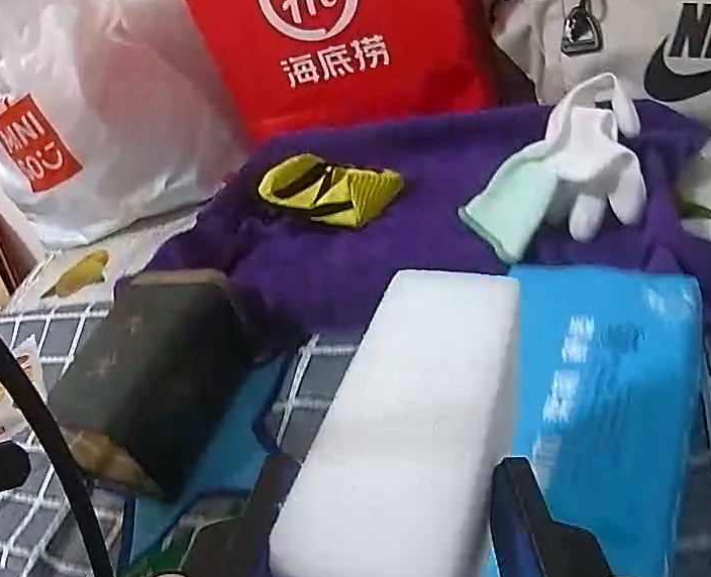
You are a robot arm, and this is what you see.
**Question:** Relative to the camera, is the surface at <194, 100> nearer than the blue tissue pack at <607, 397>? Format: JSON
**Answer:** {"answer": false}

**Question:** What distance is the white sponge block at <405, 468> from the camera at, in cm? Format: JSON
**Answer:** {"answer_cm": 10}

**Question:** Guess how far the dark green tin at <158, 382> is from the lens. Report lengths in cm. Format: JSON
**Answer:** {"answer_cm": 30}

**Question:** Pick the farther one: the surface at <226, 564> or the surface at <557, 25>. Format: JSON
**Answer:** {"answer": "surface at <557, 25>"}

